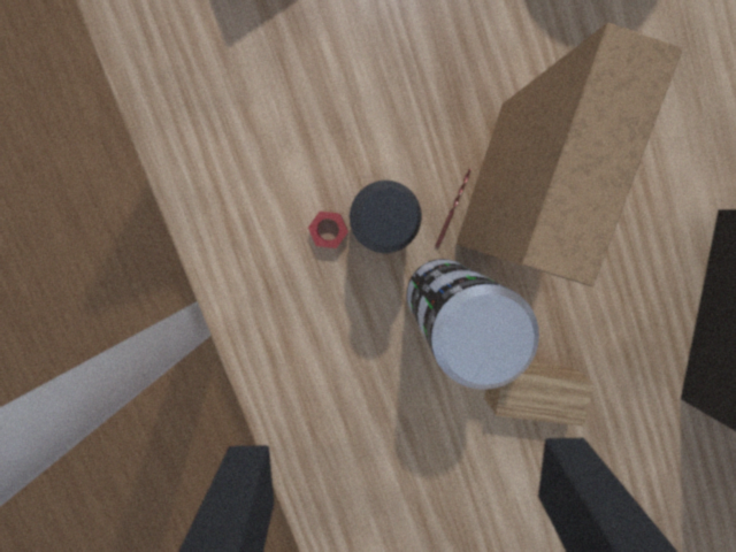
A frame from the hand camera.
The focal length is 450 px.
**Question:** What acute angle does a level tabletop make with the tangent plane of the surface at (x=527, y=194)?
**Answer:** 90 deg.

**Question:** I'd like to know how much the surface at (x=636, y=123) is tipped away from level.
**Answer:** 0 deg.

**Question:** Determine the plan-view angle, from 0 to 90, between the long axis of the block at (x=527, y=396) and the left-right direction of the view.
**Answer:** 7 deg.

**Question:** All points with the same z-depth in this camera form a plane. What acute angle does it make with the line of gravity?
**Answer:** 82 deg.

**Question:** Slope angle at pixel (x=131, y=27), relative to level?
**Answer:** 0 deg.

